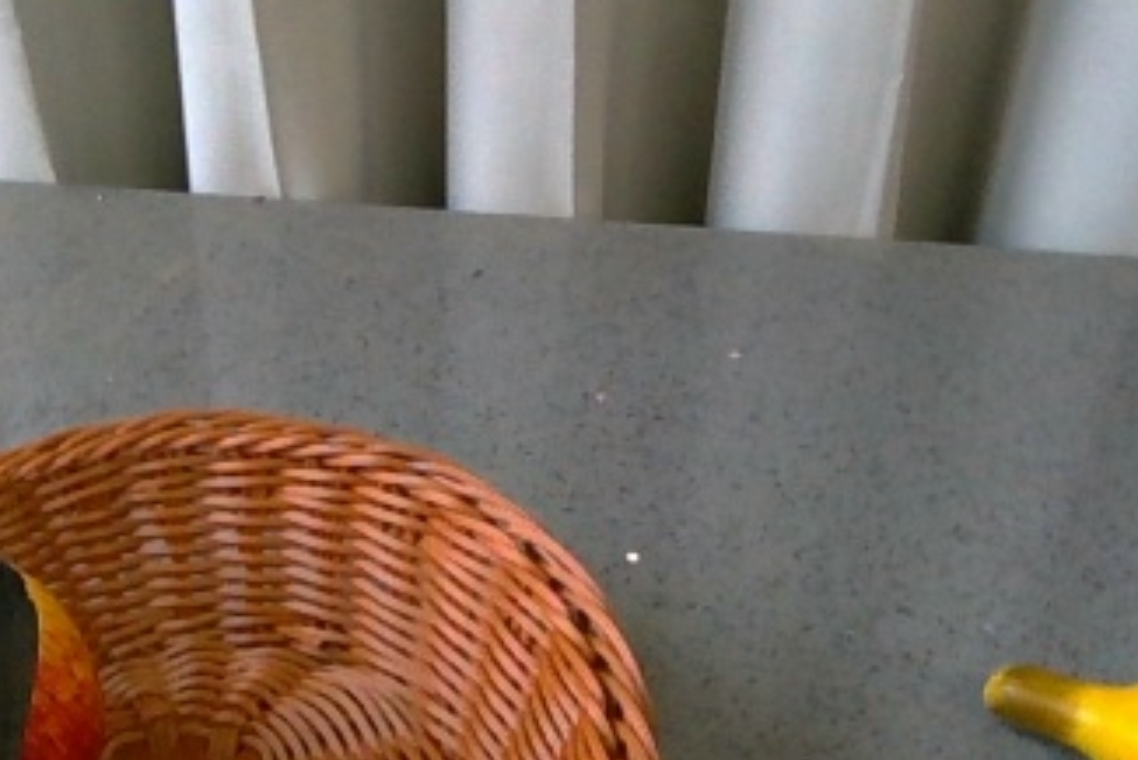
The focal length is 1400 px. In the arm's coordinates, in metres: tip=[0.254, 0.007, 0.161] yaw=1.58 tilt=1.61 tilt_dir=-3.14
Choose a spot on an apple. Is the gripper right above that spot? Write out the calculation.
Apple: at (61, 751)
Where the gripper would land: below the image
Offset right in the image ~ -0.094 m
Offset up in the image ~ 0.158 m
Image right, in the arm's axes = (cos(yaw), sin(yaw)) = (cos(1.58), sin(1.58)) = (-0.009, 1.000)
Image up, in the arm's axes = (-sin(yaw), cos(yaw)) = (-1.000, -0.009)
Move = offset right * image right + offset up * image up = -0.094 * (-0.009, 1.000) + 0.158 * (-1.000, -0.009) = (-0.157, -0.095) m
Goal = tip + move = (0.254, 0.007) + (-0.157, -0.095) = (0.097, -0.088) m
Distance to move = sqrt((-0.157)**2 + (-0.095)**2) = 0.184 m
Lined up (within 0.02 m)? 0.184 >= 0.02, so no
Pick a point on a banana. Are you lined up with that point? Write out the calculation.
Banana: at (1097, 716)
Where the gripper would land: below the image
Offset right in the image ~ 0.177 m
Offset up in the image ~ 0.208 m
Image right, in the arm's axes = (cos(yaw), sin(yaw)) = (cos(1.58), sin(1.58)) = (-0.009, 1.000)
Image up, in the arm's axes = (-sin(yaw), cos(yaw)) = (-1.000, -0.009)
Move = offset right * image right + offset up * image up = 0.177 * (-0.009, 1.000) + 0.208 * (-1.000, -0.009) = (-0.210, 0.175) m
Goal = tip + move = (0.254, 0.007) + (-0.210, 0.175) = (0.044, 0.182) m
Distance to move = sqrt((-0.210)**2 + 0.175**2) = 0.273 m
Lined up (within 0.02 m)? 0.273 >= 0.02, so no
